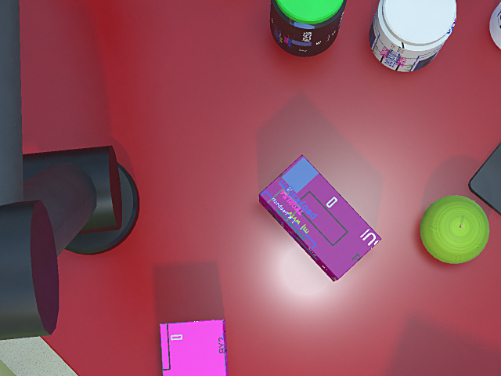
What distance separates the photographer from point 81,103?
1228 millimetres

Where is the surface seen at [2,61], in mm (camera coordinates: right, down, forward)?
(-170, -87, 725)

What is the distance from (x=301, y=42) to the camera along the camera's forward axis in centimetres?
116.3

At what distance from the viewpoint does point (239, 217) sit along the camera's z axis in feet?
3.971

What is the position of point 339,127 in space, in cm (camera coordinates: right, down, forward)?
(10.3, -7.0, 122.1)

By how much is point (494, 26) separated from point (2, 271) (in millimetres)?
746

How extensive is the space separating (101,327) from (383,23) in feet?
1.511

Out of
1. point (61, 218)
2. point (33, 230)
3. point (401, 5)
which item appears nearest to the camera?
point (33, 230)

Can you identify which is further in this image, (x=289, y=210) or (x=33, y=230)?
(x=289, y=210)

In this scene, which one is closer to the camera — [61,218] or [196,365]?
[61,218]

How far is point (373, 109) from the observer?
1224 millimetres

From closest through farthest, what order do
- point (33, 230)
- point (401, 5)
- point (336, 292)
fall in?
point (33, 230) < point (401, 5) < point (336, 292)

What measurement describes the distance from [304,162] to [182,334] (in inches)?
8.83

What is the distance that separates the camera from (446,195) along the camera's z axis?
3.972 feet

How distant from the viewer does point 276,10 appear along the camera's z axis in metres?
1.108

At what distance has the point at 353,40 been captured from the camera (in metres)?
1.233

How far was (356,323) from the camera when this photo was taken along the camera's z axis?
1.194 metres

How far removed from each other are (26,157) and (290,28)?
30.7 cm

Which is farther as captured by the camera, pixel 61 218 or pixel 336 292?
pixel 336 292

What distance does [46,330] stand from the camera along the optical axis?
66.6 centimetres

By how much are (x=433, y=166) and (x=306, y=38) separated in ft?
0.703

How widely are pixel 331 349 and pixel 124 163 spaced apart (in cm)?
31.7

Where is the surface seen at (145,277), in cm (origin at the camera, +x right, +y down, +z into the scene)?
(-11.9, 10.2, 120.3)
